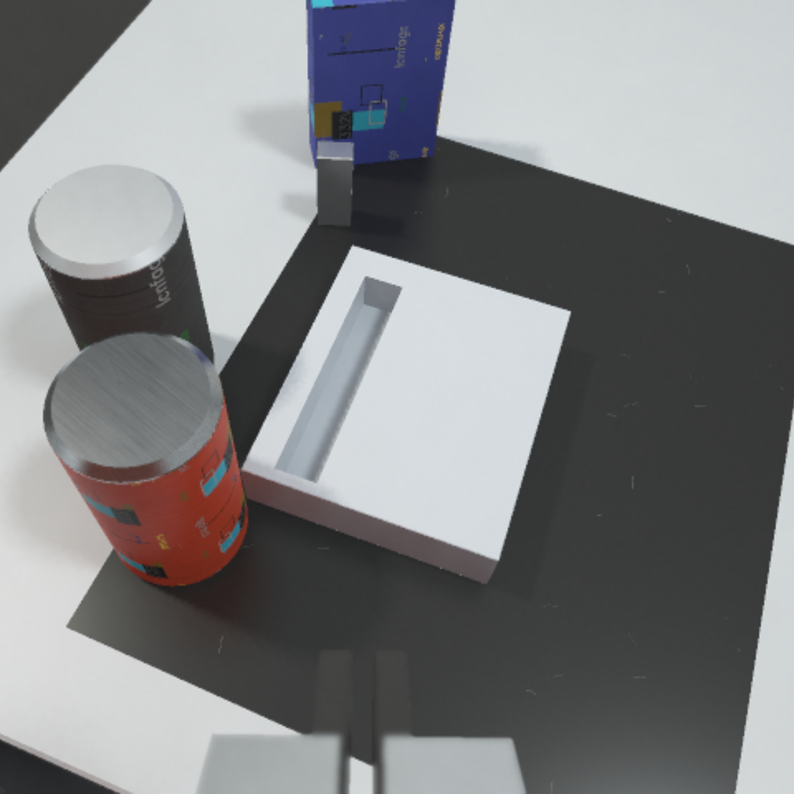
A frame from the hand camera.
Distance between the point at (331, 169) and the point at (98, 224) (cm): 16.9
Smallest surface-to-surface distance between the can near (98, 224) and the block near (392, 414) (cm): 4.6
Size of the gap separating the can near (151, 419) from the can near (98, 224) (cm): 3.0
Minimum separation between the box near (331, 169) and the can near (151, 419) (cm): 17.8
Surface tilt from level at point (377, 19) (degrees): 90
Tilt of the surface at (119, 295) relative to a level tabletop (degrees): 90
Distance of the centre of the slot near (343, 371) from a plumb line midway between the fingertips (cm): 20.3
